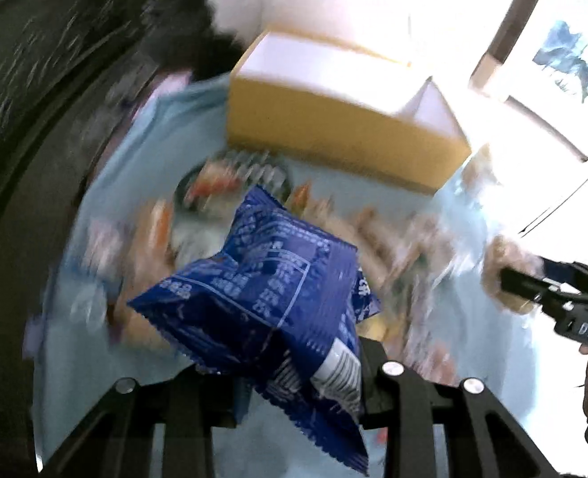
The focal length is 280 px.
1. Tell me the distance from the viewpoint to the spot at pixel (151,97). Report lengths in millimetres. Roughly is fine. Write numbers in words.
three hundred ninety-one millimetres
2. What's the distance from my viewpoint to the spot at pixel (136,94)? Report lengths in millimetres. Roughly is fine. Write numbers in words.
three hundred twenty-eight millimetres
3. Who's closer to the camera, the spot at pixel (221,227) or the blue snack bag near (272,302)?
the blue snack bag near (272,302)
